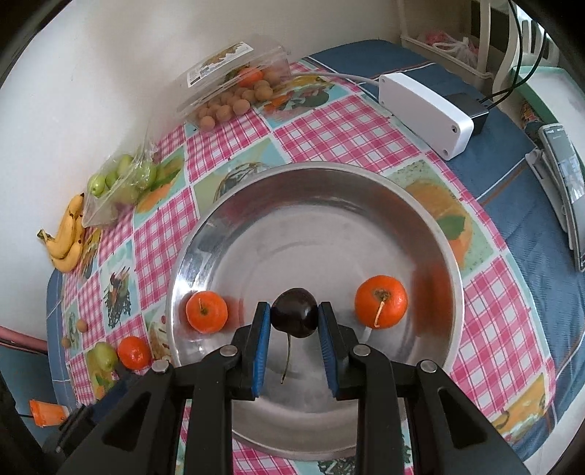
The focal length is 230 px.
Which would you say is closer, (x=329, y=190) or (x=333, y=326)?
(x=333, y=326)

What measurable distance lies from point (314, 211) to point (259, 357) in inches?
5.58

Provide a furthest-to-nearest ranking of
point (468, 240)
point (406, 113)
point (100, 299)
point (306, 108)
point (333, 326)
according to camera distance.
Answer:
point (100, 299)
point (306, 108)
point (406, 113)
point (468, 240)
point (333, 326)

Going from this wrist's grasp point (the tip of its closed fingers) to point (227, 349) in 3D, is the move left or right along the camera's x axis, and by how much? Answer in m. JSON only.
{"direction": "left", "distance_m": 0.026}

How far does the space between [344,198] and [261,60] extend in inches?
8.52

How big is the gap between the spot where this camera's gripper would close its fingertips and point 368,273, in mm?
73

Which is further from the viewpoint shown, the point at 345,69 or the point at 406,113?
the point at 345,69

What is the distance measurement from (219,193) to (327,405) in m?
0.24

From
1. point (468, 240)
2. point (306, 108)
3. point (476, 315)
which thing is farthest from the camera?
point (306, 108)

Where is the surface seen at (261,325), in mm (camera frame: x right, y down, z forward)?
(-14, 34, 98)

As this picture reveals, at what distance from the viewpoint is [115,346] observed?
0.23 metres

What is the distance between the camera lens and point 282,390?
0.16 metres

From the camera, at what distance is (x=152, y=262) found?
0.25m

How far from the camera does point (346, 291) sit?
0.17 metres

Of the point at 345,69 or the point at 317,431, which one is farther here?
the point at 345,69

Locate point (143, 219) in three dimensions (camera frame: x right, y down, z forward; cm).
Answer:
(-22.0, -4.7, 27.8)

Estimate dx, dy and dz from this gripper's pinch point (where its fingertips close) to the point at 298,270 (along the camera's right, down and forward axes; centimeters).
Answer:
(0.5, -2.0, 5.8)

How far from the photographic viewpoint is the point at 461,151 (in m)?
0.16

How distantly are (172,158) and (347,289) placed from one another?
1.107 ft

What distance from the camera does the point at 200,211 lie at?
0.24 metres

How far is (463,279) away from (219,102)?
1.178ft

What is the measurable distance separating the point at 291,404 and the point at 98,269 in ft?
1.27

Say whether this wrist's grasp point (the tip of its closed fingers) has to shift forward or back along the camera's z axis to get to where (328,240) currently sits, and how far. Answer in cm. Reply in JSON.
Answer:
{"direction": "forward", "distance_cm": 5.8}

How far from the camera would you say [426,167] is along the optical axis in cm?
17.9

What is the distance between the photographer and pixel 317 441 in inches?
4.61

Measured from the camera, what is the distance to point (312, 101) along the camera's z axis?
0.25 metres

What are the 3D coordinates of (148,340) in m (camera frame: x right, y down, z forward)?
(-0.171, 0.108, 0.214)
